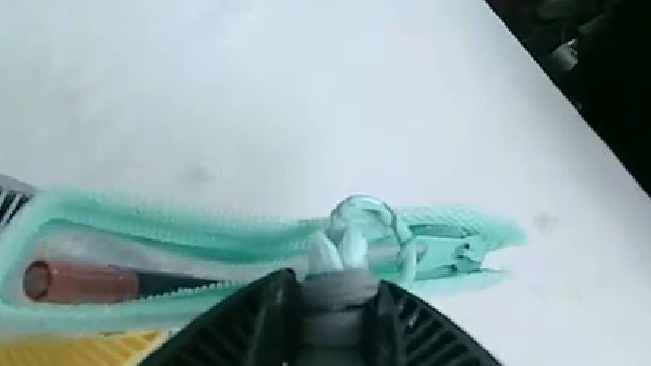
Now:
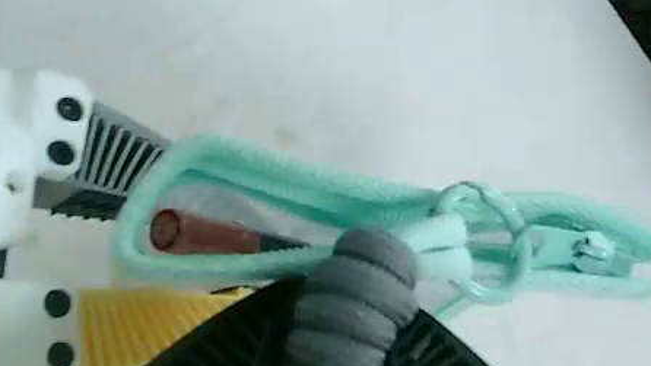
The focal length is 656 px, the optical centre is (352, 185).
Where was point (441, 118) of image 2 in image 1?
[345, 140]
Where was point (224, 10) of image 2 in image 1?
[120, 56]
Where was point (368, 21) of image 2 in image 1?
[266, 53]
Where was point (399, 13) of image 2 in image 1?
[296, 44]
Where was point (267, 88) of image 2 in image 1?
[170, 127]
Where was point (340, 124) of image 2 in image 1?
[246, 155]
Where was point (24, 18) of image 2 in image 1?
out of view
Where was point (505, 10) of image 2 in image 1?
[399, 32]
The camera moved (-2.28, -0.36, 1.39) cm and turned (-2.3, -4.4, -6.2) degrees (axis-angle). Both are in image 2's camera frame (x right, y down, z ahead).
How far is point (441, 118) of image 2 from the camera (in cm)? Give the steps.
Match in image 1: (345, 140)
Lens distortion: small
With the camera's turn undone = (345, 140) rotated by (2.3, 4.4, 6.2) degrees = (402, 116)
Shift in x = 402 - 441 = -39 px
Pixels from centre = 402 - 352 = 50 px
Depth = (focal length · move right - pixels from centre · move ahead) / shift = (656 · (-2.28) - 50 · 1.39) / (-39) = (-1495.68 - 69.5) / (-39) = -1565.18 / (-39) = 40.1 cm
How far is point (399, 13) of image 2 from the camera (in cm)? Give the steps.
Match in image 1: (296, 44)
Lens distortion: small
With the camera's turn undone = (296, 44) rotated by (2.3, 4.4, 6.2) degrees = (363, 14)
Shift in x = 363 - 399 = -36 px
Pixels from centre = 363 - 352 = 11 px
Depth = (focal length · move right - pixels from centre · move ahead) / shift = (656 · (-2.28) - 11 · 1.39) / (-36) = (-1495.68 - 15.29) / (-36) = -1510.97 / (-36) = 42.0 cm
